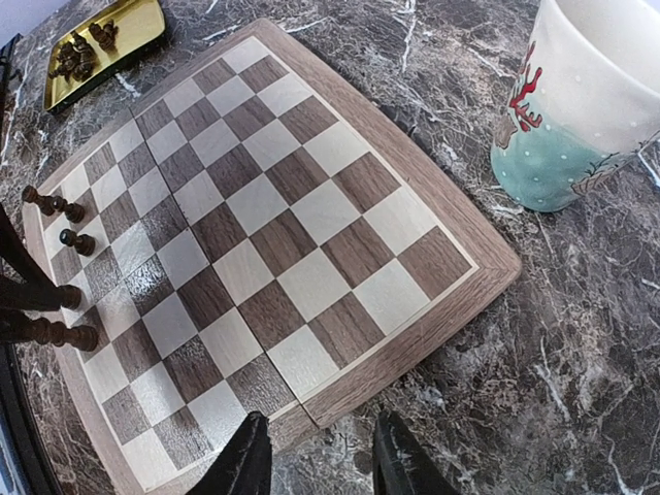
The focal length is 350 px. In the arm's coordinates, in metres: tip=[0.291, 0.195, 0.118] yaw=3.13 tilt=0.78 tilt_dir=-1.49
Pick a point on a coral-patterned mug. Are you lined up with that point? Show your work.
Coral-patterned mug: at (583, 108)
Where the gripper would land if it went straight down: (337, 400)
Error right in the picture ≈ 0.116 m
Error up in the picture ≈ 0.114 m
Picture right, in the arm's axes = (cos(yaw), sin(yaw)) = (cos(3.13), sin(3.13)) = (-1.000, 0.012)
Picture up, in the arm's axes = (-sin(yaw), cos(yaw)) = (-0.012, -1.000)
Move = error right × picture right + error up × picture up = 0.116 × (-1.000, 0.012) + 0.114 × (-0.012, -1.000) = (-0.117, -0.113) m
Goal = tip + move = (0.291, 0.195) + (-0.117, -0.113) = (0.174, 0.082) m
Length of the move = √((-0.117)² + (-0.113)²) = 0.163 m
Lined up (within 0.02 m)? 0.163 ≥ 0.02, so no
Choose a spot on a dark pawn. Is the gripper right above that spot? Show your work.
Dark pawn: at (84, 242)
Where the gripper would land if it went straight down: (337, 400)
Error right in the picture ≈ -0.175 m
Error up in the picture ≈ 0.092 m
Picture right, in the arm's axes = (cos(yaw), sin(yaw)) = (cos(3.13), sin(3.13)) = (-1.000, 0.012)
Picture up, in the arm's axes = (-sin(yaw), cos(yaw)) = (-0.012, -1.000)
Move = error right × picture right + error up × picture up = -0.175 × (-1.000, 0.012) + 0.092 × (-0.012, -1.000) = (0.174, -0.094) m
Goal = tip + move = (0.291, 0.195) + (0.174, -0.094) = (0.465, 0.101) m
Length of the move = √(0.174² + (-0.094)²) = 0.198 m
Lined up (within 0.02 m)? 0.198 ≥ 0.02, so no
